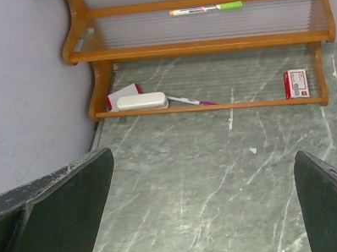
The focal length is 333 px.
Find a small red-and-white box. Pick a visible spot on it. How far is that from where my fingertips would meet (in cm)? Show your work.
Where the fingertips would meet: at (207, 155), depth ≈ 14.9 cm
Small red-and-white box: at (296, 83), depth ≈ 68.2 cm
Ahead = object depth - fingertip depth = 68.2 - 14.9 = 53.3 cm
Right of the fingertips ≈ 18.8 cm
Down from the fingertips ≈ -8.2 cm
Distance = √(ahead² + right² + down²) = √(53.3² + 18.8² + (-8.2)²) = 57.1 cm
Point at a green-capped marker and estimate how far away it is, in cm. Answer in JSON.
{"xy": [206, 7], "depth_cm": 64.8}
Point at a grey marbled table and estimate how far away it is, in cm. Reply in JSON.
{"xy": [213, 189], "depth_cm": 61.3}
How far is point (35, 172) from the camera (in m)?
0.545
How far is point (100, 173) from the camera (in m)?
0.130
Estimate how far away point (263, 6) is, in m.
0.670
